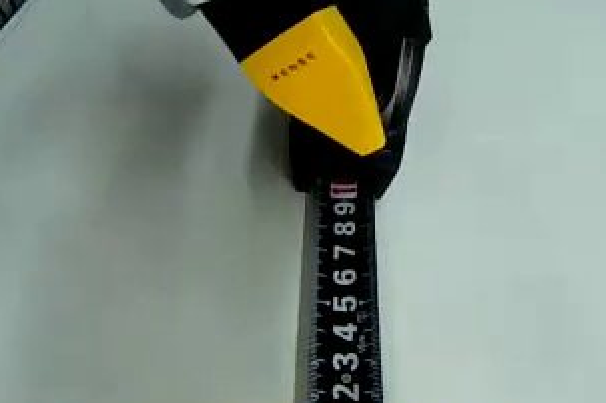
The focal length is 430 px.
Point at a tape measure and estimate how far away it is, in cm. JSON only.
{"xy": [346, 357], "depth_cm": 12.4}
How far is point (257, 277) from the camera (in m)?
0.15
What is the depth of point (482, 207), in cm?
17.9
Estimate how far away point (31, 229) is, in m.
0.15
